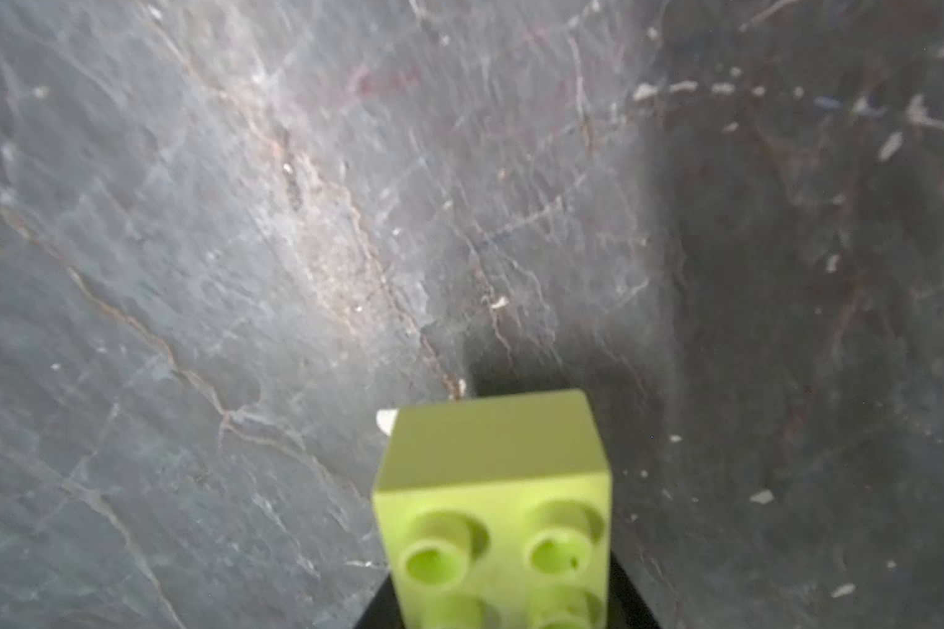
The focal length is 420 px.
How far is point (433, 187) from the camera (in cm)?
7.6
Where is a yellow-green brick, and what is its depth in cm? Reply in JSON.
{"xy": [458, 491], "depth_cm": 5.7}
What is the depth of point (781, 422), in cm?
10.0
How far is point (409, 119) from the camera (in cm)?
7.2
